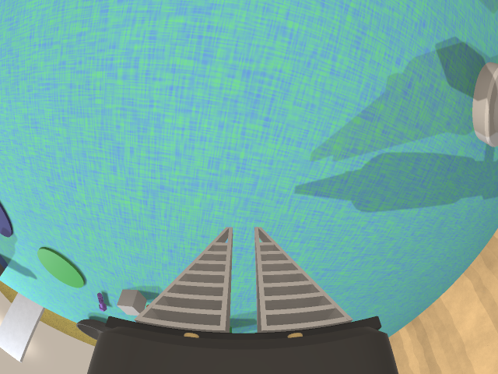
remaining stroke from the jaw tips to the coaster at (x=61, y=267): 1 in.
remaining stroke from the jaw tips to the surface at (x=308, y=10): 2 in.
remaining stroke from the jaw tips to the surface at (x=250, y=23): 2 in.
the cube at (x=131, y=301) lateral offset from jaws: Left by 5 in.
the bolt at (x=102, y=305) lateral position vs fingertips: Left by 8 in.
